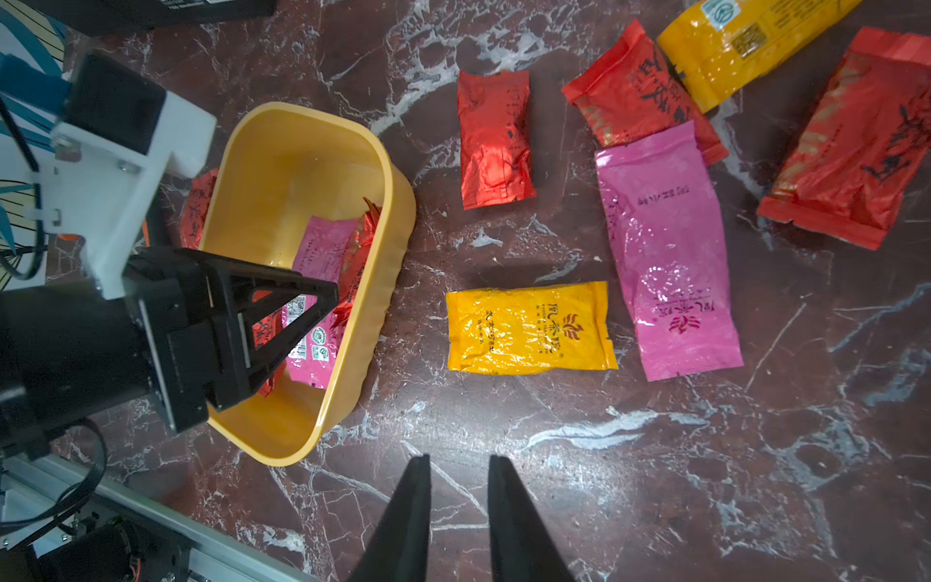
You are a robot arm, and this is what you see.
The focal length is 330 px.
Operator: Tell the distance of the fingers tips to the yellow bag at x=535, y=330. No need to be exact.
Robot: ~13 centimetres.
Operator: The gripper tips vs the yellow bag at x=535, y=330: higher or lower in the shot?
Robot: Lower.
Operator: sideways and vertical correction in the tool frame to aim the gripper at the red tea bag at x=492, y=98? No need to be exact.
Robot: 2 centimetres right; 10 centimetres up.
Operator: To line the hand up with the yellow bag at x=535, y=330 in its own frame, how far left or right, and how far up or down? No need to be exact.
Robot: 5 centimetres right; 3 centimetres down.
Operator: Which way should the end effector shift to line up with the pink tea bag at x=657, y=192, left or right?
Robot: Right.
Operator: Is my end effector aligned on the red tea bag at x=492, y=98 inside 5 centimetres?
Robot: No.
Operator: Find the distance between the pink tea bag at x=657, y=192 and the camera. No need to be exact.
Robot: ~19 centimetres.
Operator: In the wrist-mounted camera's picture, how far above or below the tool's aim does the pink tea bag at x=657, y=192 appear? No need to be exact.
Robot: 5 centimetres up.
